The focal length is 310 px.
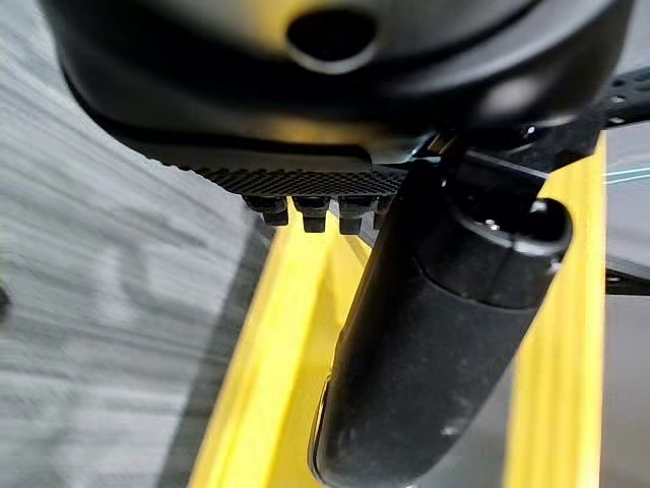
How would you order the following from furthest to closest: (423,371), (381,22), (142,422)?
(142,422), (423,371), (381,22)

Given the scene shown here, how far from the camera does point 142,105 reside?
51 millimetres

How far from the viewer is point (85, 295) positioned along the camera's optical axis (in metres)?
0.455

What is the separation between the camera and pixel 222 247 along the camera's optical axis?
1.929 feet

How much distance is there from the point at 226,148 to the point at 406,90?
1.37 inches

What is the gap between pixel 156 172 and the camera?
1.664ft

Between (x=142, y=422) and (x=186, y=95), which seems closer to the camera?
(x=186, y=95)

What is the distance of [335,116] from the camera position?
5.1 cm

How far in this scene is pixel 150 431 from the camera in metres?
0.514

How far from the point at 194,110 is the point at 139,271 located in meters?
0.540

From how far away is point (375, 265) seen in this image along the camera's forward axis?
0.062 meters

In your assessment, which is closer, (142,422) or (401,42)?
(401,42)

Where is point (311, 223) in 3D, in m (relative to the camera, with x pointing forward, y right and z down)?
(0.169, -0.016, -0.018)

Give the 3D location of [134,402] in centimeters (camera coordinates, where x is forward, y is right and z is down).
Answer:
(49.7, -33.2, 23.6)

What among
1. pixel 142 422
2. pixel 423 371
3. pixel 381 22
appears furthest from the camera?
pixel 142 422

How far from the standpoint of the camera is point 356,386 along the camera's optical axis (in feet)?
0.216

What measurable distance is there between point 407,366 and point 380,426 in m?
0.019

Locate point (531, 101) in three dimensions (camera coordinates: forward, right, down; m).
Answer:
(0.047, 0.030, -0.024)

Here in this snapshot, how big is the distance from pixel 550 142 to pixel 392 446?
0.070 m

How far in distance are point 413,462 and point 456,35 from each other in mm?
85

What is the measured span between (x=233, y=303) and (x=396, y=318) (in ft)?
1.960

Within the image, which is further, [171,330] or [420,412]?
[171,330]

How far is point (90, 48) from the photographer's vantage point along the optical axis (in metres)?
0.044
